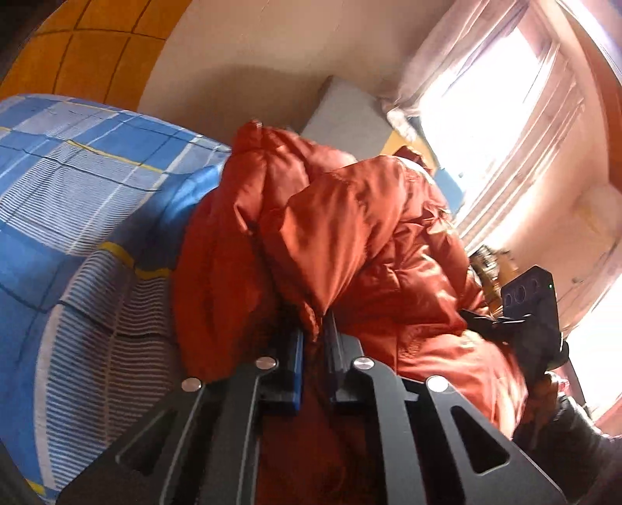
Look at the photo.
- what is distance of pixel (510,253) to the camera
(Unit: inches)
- Its depth is about 82.6 inches.
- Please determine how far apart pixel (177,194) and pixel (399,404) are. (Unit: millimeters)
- My estimate is 265 millimeters.
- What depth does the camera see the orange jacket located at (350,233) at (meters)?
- It's roughly 0.115 meters from the lens.
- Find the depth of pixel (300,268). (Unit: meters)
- Somewhere near 0.102 meters.
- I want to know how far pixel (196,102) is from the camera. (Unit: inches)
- 41.5 inches from the camera.
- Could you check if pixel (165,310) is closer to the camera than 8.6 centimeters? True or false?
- false
